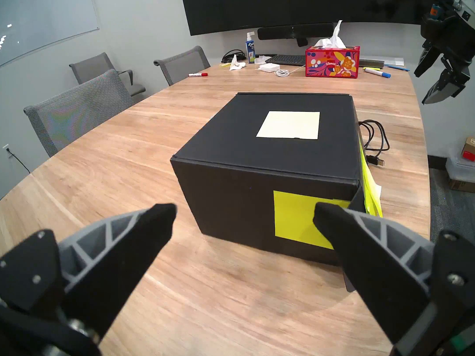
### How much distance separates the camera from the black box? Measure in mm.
Approx. 231 millimetres.

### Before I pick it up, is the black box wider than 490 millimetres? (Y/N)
N.

